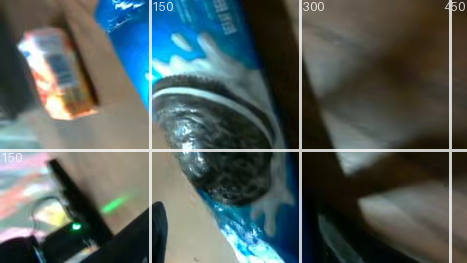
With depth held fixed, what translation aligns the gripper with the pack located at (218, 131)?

0.4 centimeters left; 4.2 centimeters up

